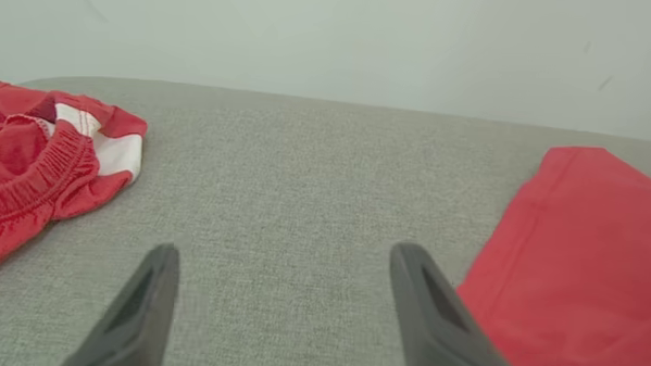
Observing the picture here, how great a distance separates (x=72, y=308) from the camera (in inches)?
8.38

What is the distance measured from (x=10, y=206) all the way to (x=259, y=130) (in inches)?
7.01

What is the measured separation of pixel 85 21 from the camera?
2.014 feet

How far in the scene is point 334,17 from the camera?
0.60 meters

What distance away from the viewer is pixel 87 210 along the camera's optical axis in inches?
10.49

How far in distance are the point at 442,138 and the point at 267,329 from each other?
0.23 metres

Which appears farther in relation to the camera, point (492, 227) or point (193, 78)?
point (193, 78)

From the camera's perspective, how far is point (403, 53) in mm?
615

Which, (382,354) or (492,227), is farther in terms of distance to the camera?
(492,227)

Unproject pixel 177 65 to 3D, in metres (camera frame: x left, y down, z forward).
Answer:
(0.176, -0.140, 0.632)

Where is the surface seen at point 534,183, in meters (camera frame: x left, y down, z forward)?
(-0.125, 0.001, 0.326)

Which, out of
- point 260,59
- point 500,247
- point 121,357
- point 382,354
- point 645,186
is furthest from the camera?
point 260,59

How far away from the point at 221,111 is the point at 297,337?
0.24m

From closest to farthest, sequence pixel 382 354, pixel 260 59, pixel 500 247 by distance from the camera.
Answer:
pixel 382 354, pixel 500 247, pixel 260 59

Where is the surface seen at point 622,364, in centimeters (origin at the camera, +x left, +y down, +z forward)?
(-10.5, 6.4, 18.5)

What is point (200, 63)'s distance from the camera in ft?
2.07

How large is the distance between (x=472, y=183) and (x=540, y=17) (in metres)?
0.34

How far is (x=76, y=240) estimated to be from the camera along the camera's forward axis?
251mm

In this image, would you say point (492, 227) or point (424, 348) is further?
point (492, 227)

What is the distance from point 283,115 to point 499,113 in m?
0.33

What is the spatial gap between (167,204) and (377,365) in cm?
14.6

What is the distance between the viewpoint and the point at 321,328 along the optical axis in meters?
0.22

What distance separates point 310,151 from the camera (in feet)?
1.16
